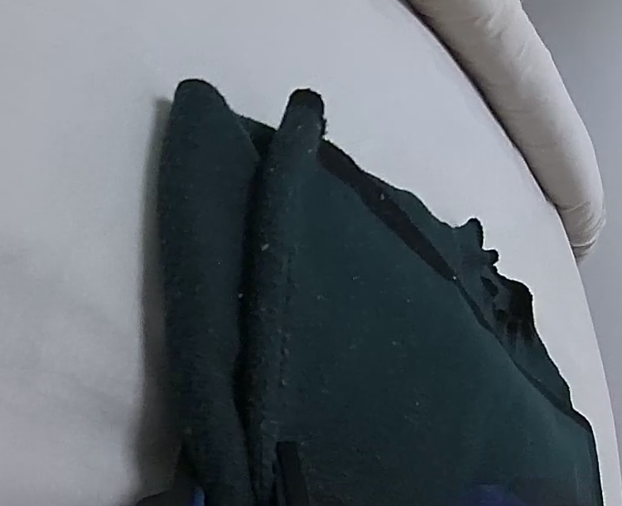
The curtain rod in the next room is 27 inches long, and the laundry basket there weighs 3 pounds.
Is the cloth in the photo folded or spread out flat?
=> The cloth is folded over, with thick folds along its left side.
Find the depth of pixel column 302, row 366. In millimetres, please. Number only.
=> 138
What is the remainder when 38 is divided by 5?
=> 3
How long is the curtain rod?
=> 27 inches
The dark green garment located at column 385, row 347 — depth (millimetres)? Number only.
=> 175
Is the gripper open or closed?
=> It's hard to tell from this view.
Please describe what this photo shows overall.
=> A dark green piece of fabric lies on a pale, light-coloured surface with a curved edge. A padded, beige roll-like shape runs along the upper right, with a plain grey area beyond it. Small dark shapes show at the bottom edge of the photo.
